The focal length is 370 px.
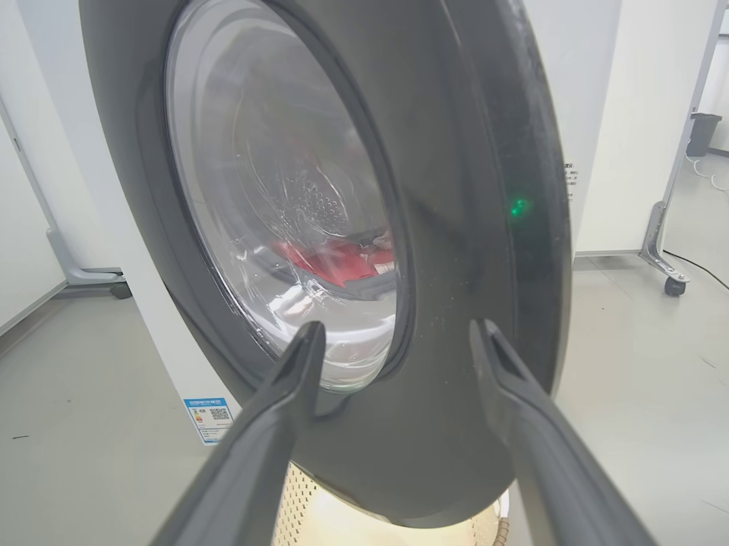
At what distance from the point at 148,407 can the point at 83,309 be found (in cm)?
54.6

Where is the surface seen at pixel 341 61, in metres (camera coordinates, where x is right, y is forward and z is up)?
(-0.008, 0.123, 0.071)

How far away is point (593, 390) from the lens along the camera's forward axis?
2.183 ft

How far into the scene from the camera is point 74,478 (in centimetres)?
59.4

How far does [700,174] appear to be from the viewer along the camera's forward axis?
188.5cm

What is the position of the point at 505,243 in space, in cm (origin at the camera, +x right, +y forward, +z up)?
(4.0, 10.2, 0.8)

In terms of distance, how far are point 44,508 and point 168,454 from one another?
0.582 feet

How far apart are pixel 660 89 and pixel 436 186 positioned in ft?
3.49

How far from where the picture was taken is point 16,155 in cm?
90.7

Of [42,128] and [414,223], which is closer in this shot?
[414,223]

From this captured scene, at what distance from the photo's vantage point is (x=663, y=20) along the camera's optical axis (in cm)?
73.7

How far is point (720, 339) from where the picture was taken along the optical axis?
2.483ft

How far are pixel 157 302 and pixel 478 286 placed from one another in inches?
18.21

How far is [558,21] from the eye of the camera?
32.2 cm

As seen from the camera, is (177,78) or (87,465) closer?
(177,78)

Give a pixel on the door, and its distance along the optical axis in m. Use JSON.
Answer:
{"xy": [465, 227], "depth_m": 0.110}

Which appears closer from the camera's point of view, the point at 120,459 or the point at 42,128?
the point at 120,459

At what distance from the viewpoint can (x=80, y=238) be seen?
104.2 centimetres
